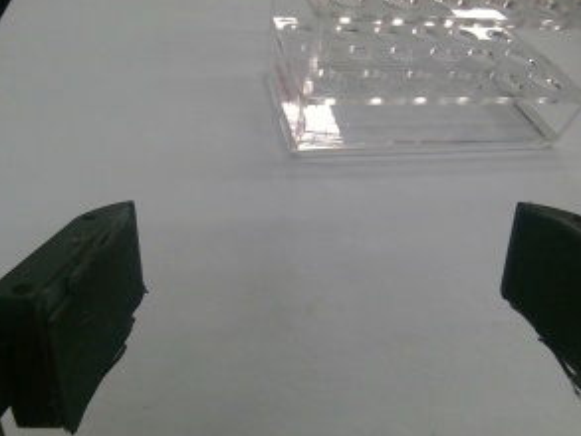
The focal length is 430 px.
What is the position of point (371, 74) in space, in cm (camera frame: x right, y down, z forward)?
(3.6, -6.3, 19.0)

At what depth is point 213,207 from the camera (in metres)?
0.183

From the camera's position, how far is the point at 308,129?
0.223 metres

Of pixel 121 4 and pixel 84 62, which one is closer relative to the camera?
pixel 84 62

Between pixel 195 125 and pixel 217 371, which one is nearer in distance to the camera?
pixel 217 371

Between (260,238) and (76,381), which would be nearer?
(76,381)

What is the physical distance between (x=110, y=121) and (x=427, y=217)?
6.29 inches

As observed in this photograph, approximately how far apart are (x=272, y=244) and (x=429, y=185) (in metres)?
0.087

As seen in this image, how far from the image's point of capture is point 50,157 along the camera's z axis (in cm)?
19.0

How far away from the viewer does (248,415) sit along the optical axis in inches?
5.06

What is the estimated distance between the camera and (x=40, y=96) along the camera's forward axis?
219 mm

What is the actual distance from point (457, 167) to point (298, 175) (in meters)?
0.084

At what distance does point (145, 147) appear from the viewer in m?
0.202

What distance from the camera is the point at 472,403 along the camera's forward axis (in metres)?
0.141

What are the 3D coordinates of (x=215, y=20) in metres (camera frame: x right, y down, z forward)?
(-0.053, -0.138, 0.298)

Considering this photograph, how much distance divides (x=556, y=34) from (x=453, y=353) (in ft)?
1.069

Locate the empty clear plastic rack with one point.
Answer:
[443, 68]

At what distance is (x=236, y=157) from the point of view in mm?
206
